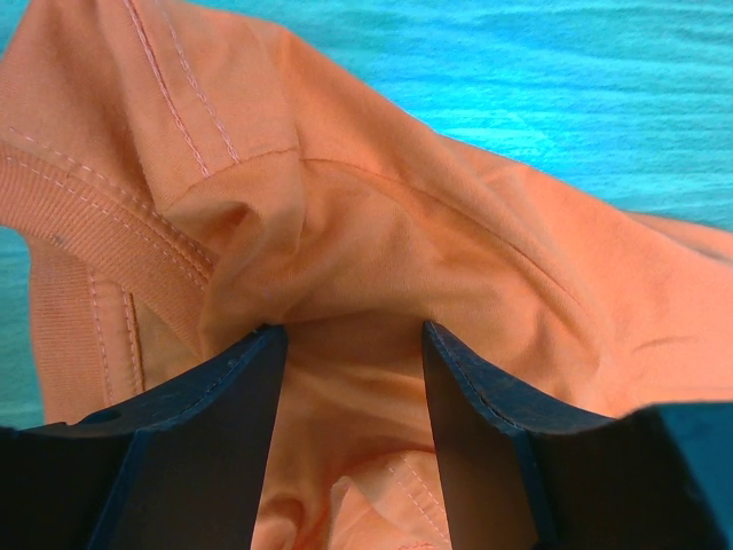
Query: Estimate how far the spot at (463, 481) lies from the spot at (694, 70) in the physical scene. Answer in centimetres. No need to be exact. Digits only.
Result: 17
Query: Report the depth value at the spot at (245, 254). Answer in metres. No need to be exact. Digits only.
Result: 0.13
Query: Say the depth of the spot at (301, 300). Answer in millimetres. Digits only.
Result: 138
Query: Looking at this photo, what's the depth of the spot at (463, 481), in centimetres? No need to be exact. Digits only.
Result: 8
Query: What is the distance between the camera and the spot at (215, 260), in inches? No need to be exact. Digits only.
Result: 5
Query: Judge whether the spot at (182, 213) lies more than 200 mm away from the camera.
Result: no
